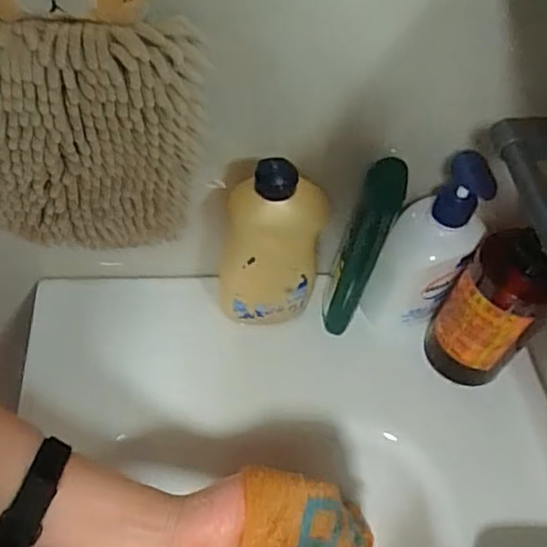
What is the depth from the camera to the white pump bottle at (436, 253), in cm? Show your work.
Edge pixels: (486, 160), (373, 327)
True size across the view ≈ 17.2 cm
Size in the image = √((486 - 373)² + (327 - 160)²) = 202 px
Focal length ≈ 600 px
Depth = focal length · true size / size in the image = 600 · 17.2 / 202 = 51.1 cm
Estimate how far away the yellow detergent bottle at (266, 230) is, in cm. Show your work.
Edge pixels: (283, 158), (264, 323)
True size across the view ≈ 14.8 cm
Size in the image = √((283 - 264)² + (323 - 158)²) = 166 px
Depth = focal length · true size / size in the image = 600 · 14.8 / 166 = 53.5 cm
